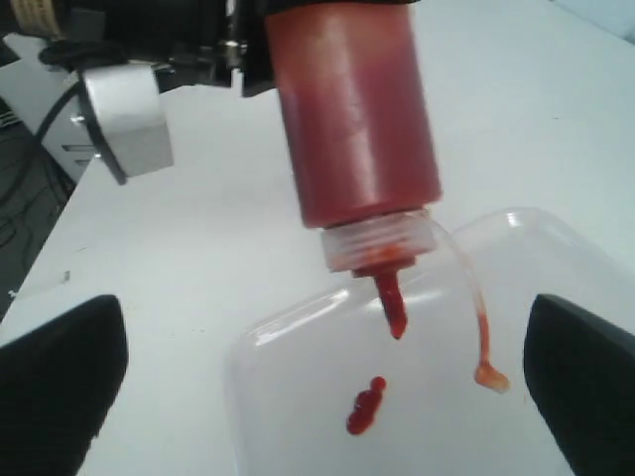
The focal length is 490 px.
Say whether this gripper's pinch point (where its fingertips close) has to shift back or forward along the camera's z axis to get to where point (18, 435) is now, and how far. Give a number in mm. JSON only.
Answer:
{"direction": "back", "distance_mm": 38}

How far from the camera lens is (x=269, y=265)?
17.21 inches

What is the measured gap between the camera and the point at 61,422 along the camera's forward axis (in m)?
0.10

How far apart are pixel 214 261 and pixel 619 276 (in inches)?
12.90

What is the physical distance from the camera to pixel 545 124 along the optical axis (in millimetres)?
470

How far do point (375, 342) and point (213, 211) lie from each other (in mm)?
267

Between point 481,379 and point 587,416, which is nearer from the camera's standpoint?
point 587,416

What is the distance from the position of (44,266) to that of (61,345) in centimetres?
52.7

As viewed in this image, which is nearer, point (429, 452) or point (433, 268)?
point (429, 452)

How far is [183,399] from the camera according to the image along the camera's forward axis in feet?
1.16

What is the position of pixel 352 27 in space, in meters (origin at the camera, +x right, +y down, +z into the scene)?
(0.015, -0.077, 0.198)

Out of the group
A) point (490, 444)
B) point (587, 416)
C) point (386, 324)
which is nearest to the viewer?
point (587, 416)

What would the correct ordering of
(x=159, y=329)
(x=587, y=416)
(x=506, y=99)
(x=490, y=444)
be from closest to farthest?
(x=587, y=416) < (x=490, y=444) < (x=159, y=329) < (x=506, y=99)

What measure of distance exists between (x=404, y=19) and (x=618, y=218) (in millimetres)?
250

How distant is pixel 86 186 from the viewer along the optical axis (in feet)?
2.25

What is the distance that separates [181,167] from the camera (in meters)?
0.65

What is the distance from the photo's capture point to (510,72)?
56.6 centimetres

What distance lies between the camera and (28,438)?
84 millimetres

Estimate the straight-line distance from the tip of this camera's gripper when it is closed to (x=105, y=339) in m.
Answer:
0.05

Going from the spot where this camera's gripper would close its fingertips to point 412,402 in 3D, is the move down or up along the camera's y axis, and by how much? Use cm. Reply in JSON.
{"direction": "down", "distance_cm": 7.7}

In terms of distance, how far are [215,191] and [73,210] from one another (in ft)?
0.70

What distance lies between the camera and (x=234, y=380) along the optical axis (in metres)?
0.35

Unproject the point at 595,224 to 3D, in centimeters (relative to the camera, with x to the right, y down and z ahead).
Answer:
(20.4, 0.5, 36.0)

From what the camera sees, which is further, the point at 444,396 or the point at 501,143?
the point at 501,143

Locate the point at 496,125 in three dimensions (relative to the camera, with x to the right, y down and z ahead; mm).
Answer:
(181, -93, 494)

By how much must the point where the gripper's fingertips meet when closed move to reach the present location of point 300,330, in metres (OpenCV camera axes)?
(-0.014, 0.051, 0.246)

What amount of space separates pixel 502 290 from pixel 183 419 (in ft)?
0.78
